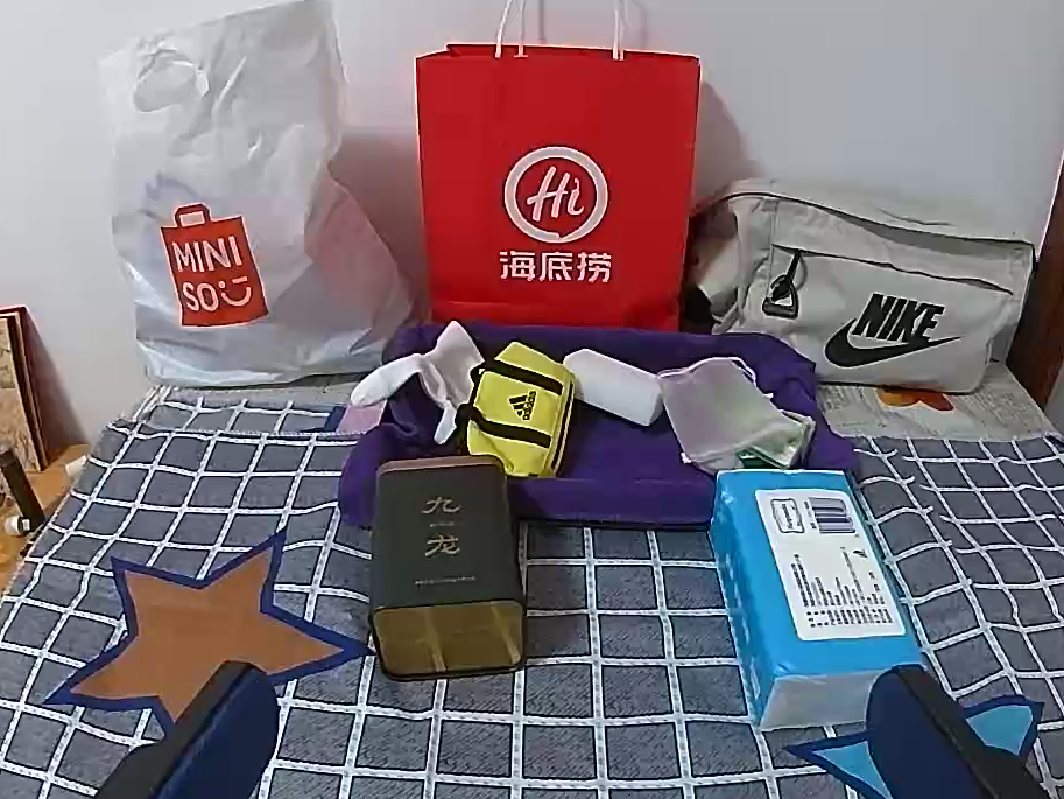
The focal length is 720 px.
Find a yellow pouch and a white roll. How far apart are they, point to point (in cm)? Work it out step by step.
Yellow pouch: at (519, 421), depth ~ 50.0 cm
White roll: at (614, 386), depth ~ 54.7 cm
Difference across the image ~ 7.6 cm
Depth difference = 54.7 - 50.0 = 4.7 cm
Total distance = sqrt(difference across the image**2 + depth difference**2) = sqrt(7.6**2 + 4.7**2) = 8.9 cm
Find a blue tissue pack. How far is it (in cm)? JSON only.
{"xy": [812, 590], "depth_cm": 36.8}
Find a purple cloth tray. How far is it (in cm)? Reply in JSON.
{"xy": [643, 485], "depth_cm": 46.5}
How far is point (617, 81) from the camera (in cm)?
50.6
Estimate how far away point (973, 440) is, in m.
0.593
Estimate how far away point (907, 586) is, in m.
0.448
